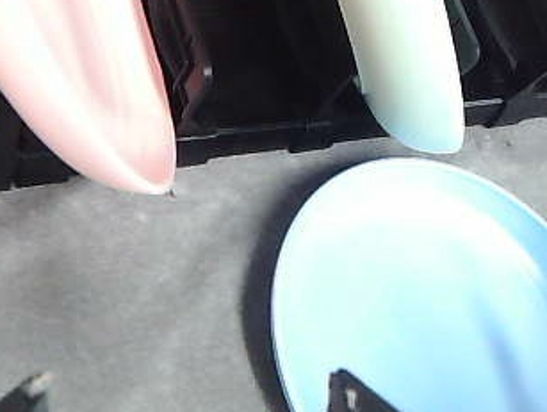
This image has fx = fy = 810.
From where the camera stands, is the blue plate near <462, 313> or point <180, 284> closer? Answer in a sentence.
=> Of point <180, 284> and the blue plate near <462, 313>, the one nearer the lens is point <180, 284>.
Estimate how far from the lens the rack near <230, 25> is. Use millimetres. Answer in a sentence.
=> Relative to the camera, the rack near <230, 25> sits at a depth of 419 mm.
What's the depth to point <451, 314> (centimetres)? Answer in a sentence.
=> The depth of point <451, 314> is 42.5 cm.
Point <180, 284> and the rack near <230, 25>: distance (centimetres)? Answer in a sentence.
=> In the real scene, point <180, 284> and the rack near <230, 25> are separated by 14.1 cm, point to point.
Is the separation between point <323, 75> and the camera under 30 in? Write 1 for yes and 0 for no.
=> 1
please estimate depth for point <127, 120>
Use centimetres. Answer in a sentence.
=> The camera sees point <127, 120> at a depth of 29.5 cm.
